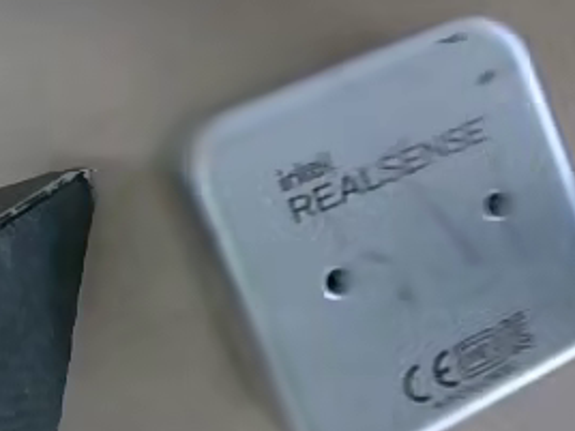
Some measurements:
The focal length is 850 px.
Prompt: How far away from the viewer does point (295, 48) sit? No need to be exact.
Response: Around 4 inches

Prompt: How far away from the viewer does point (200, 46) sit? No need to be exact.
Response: Around 4 inches

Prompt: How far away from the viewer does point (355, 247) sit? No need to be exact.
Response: Around 4 inches

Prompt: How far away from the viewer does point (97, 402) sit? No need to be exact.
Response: Around 4 inches

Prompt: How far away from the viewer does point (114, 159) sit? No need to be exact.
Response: Around 4 inches

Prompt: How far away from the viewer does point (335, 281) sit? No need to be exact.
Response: Around 4 inches

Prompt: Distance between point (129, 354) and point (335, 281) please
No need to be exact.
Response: Around 1 inch

